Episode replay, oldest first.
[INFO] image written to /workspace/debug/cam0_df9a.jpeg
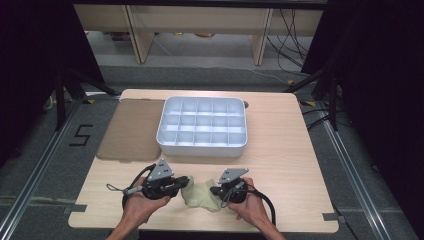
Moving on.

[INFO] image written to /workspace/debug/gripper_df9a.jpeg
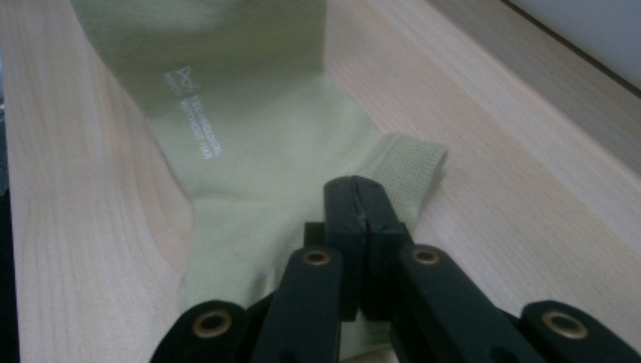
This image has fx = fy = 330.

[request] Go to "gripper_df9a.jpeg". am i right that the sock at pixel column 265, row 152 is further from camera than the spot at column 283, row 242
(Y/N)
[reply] Y
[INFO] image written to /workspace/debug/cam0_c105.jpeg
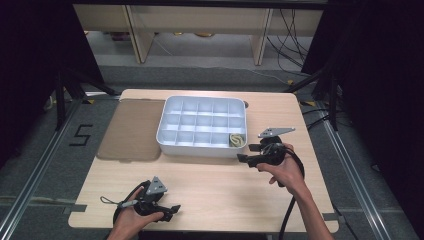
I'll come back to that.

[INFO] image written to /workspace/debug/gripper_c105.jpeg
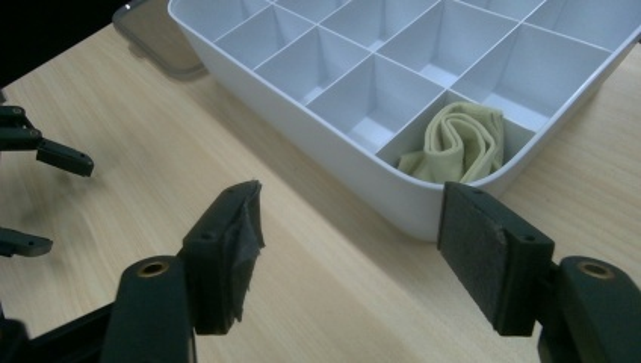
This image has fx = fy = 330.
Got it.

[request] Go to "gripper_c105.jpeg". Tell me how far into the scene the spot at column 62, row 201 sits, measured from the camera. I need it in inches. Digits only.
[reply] 11.6
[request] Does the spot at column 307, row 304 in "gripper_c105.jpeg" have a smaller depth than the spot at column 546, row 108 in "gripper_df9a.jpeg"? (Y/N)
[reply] N
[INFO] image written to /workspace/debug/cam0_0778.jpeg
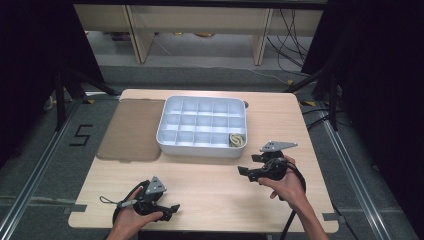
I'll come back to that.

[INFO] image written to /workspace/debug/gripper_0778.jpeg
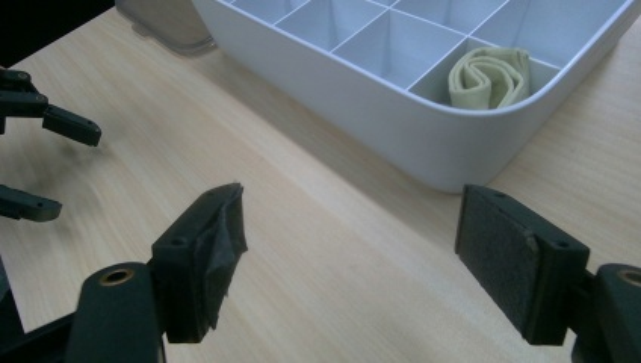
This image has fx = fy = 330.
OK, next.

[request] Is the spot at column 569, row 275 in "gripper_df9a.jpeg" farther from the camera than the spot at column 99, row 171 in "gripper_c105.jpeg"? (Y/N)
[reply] N
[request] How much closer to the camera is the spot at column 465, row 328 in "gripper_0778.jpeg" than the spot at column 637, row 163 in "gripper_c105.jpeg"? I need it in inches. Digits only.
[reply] 1.8
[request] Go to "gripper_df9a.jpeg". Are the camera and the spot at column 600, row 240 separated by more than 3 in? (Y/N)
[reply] Y
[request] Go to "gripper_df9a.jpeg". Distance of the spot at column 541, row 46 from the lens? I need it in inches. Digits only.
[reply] 6.1
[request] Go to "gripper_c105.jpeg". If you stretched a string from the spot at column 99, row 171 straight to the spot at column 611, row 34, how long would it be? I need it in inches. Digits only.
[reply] 17.5
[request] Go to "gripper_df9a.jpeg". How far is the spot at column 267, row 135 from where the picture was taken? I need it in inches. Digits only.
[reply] 5.4
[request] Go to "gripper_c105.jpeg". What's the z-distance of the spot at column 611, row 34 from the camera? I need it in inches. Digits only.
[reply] 9.7
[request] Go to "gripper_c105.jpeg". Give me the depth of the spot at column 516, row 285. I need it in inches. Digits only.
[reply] 2.8
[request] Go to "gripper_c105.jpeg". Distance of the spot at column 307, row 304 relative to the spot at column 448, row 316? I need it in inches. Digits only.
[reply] 3.3
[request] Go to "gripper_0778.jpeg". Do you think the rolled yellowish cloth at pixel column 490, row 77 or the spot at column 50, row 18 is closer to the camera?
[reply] rolled yellowish cloth at pixel column 490, row 77
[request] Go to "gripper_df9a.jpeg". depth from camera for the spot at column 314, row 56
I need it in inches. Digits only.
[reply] 5.8
